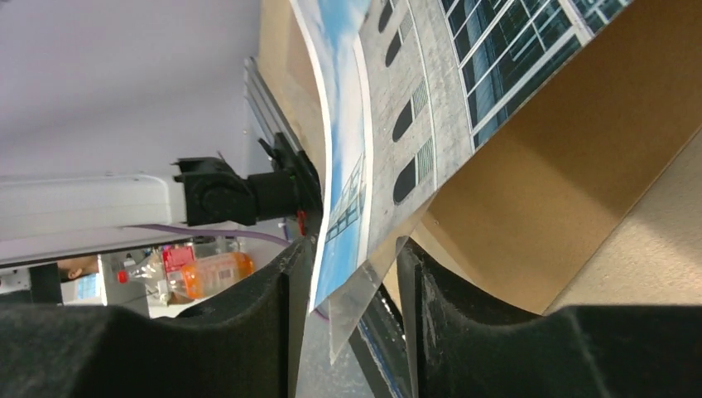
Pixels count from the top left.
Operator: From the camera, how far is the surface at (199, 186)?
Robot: The surface at (199, 186) appears at a camera distance of 15.6 inches.
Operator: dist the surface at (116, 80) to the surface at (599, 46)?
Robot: In the real scene, the surface at (116, 80) and the surface at (599, 46) are separated by 25.7 inches, point to point.
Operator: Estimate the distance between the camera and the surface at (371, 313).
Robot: The camera's distance to the surface at (371, 313) comes out to 14.3 inches.
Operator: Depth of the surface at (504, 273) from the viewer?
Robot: As far as I can tell, the surface at (504, 273) is 8.3 inches from the camera.
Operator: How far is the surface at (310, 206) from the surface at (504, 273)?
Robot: A straight line from the surface at (310, 206) to the surface at (504, 273) would be 11.2 inches long.
